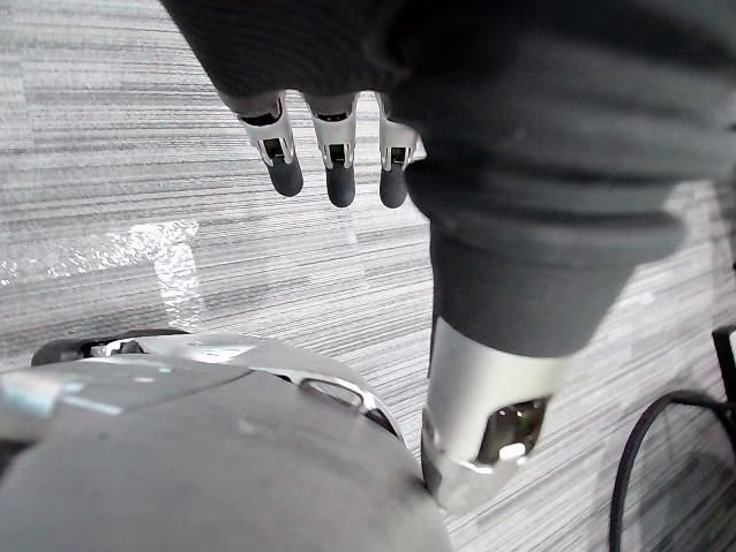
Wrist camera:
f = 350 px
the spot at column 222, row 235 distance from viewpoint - 55.4 cm
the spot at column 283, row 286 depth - 58.2 cm
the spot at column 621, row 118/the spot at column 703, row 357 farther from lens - the spot at column 703, row 357
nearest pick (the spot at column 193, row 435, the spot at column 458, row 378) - the spot at column 458, row 378
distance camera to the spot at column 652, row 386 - 91.3 cm
